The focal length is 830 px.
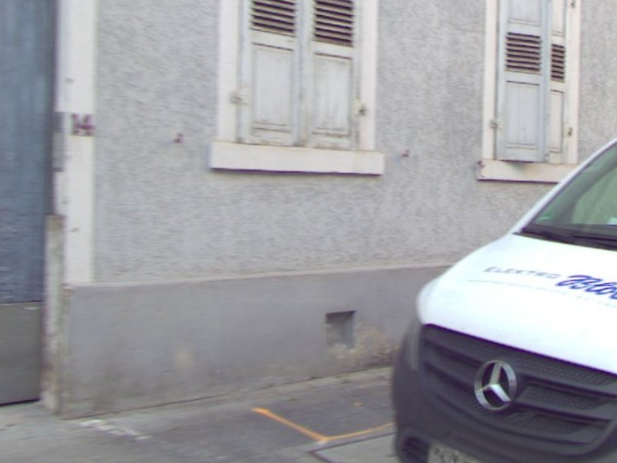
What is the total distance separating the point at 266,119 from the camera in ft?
18.7

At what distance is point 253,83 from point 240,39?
0.29 metres

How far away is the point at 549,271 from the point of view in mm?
3478

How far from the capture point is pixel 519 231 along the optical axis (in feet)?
13.7

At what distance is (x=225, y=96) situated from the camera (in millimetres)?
5521

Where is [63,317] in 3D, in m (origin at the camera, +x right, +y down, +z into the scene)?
(-1.41, 0.47, 4.95)

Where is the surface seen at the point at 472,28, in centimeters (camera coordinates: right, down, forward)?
(140, -164, 686)

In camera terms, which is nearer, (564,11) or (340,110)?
(340,110)

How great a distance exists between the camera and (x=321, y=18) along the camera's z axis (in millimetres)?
6041

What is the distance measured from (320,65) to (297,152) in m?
0.64

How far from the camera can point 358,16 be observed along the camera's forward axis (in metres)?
6.12

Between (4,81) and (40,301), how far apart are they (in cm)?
125

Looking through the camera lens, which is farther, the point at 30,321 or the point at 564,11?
the point at 564,11

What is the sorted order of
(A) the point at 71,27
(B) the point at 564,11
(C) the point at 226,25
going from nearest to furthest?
(A) the point at 71,27
(C) the point at 226,25
(B) the point at 564,11

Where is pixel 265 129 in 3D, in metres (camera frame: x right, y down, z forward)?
(-0.28, -0.68, 5.71)

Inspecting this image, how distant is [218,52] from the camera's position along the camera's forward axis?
5429 mm

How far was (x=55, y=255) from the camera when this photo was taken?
4.98 meters

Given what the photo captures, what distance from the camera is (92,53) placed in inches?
195

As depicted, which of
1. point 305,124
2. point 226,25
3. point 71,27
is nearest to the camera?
point 71,27

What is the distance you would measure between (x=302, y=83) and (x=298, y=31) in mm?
354

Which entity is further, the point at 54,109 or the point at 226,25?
the point at 226,25

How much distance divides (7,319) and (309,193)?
2142 mm

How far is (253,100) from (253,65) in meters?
0.23
